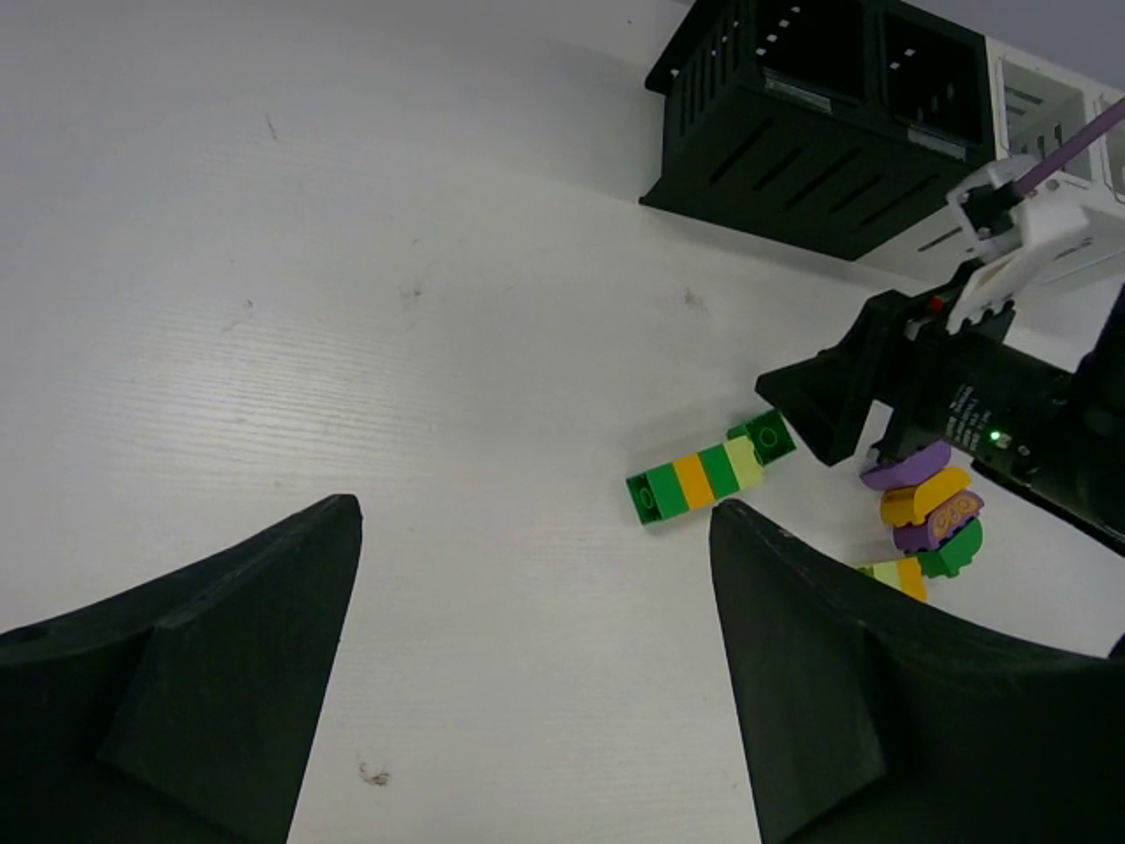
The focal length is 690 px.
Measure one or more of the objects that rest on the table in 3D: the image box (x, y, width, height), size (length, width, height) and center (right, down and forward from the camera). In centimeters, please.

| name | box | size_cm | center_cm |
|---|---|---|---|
| green block | [628, 464, 61, 60] | [3.0, 1.9, 3.0] | [5.8, 4.6, 42.6] |

